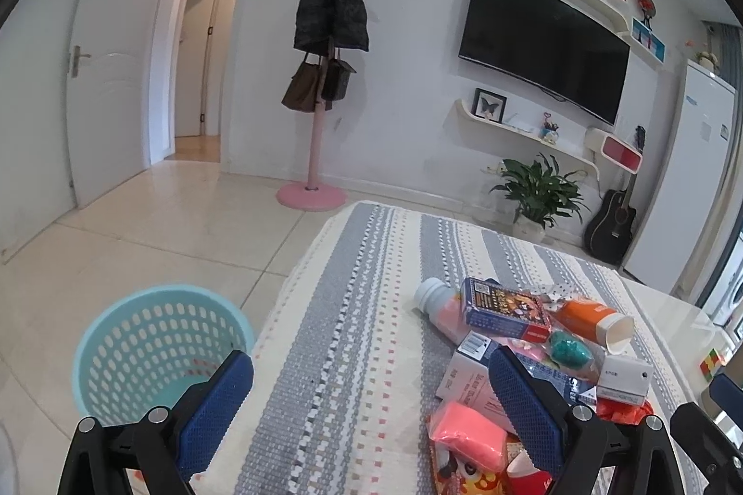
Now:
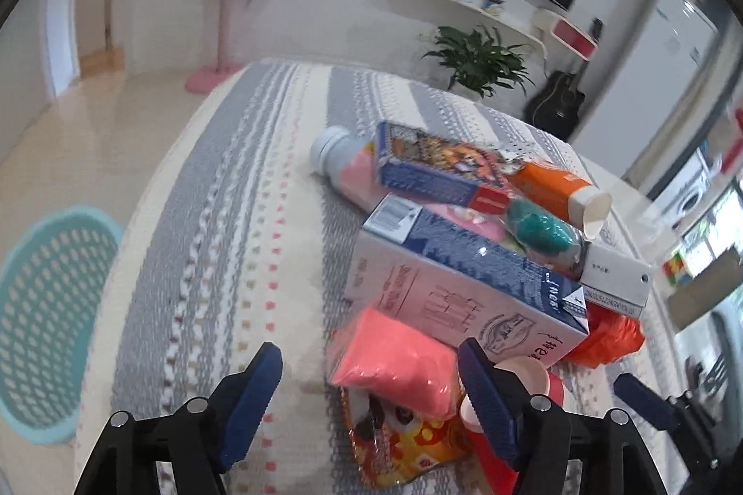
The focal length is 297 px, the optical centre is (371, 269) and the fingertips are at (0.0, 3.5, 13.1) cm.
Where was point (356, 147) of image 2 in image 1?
[448, 295]
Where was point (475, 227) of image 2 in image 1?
[525, 352]
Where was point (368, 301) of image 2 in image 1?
[453, 397]
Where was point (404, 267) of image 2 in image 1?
[479, 375]
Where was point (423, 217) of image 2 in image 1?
[492, 346]
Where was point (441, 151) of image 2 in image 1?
[505, 300]
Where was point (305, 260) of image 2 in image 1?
[410, 370]
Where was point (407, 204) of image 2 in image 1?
[482, 337]
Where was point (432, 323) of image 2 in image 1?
[492, 412]
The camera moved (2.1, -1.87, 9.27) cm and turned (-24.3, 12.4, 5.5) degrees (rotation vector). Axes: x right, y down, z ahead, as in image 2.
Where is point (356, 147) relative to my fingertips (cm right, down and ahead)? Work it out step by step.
Match in image 1: (448, 295)
Lens distortion: too large to triangulate
Depth ~ 19.4 cm
Right of the camera ~ -1.1 cm
Down from the camera ~ -8.5 cm
From the fingertips = (right, down, depth) - fingertips = (-1.1, -8.5, 19.4) - (0.0, 3.5, 13.1) = (-1.1, -12.0, 6.3) cm
Between the fingers? no
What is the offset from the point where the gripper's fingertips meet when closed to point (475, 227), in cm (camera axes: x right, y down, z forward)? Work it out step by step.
Match in image 1: (525, 352)
Lens distortion: too large to triangulate
Depth ~ 17.0 cm
Right of the camera ~ 6.3 cm
Down from the camera ~ -2.5 cm
From the fingertips = (right, down, depth) - fingertips = (6.3, -2.5, 17.0) - (0.0, 3.5, 13.1) = (6.3, -6.0, 3.9) cm
Between the fingers? no
